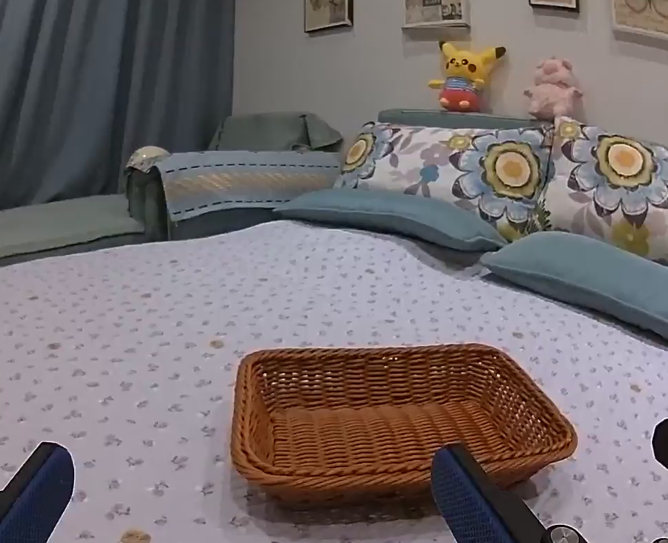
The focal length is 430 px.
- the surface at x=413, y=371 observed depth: 444 millimetres
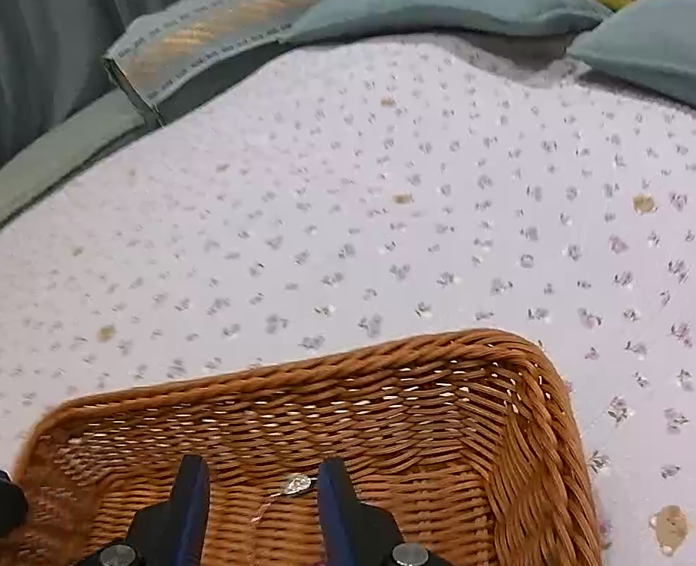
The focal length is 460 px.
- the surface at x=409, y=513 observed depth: 188 millimetres
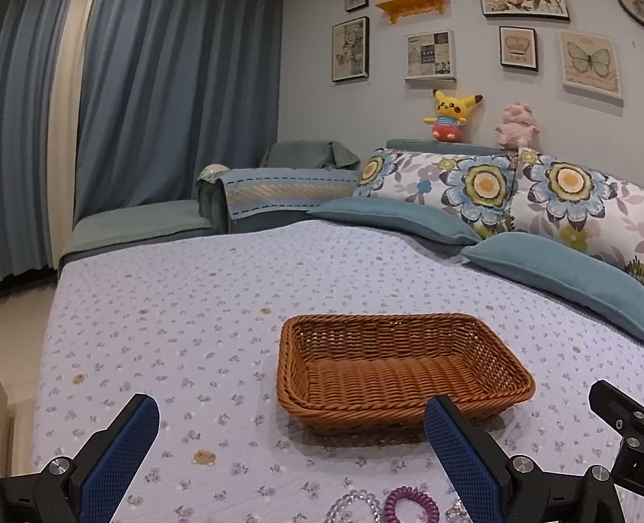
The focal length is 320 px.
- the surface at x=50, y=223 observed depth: 1460 millimetres
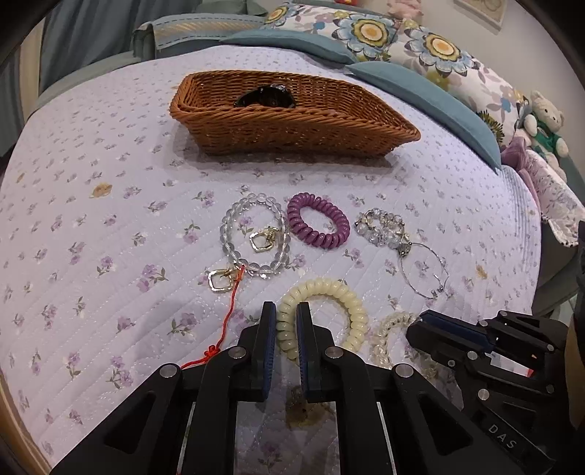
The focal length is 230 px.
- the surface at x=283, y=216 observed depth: 172 millimetres
